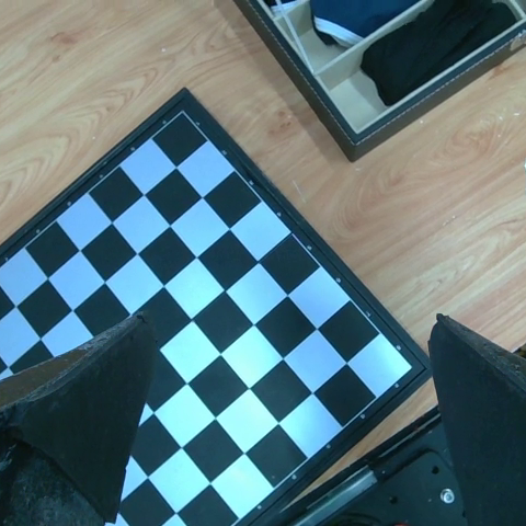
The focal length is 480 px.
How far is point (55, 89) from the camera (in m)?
0.436
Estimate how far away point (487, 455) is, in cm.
10.4
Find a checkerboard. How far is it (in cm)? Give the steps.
Pixel: (173, 240)
Edges: (44, 211), (295, 492)
Span in the image = sqrt((295 - 44)^2 + (492 - 211)^2) = 377 px
Real span: about 31.1 cm
Depth = focal length * real span / span in the image = 480 * 31.1 / 377 = 39.6 cm
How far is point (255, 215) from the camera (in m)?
0.390
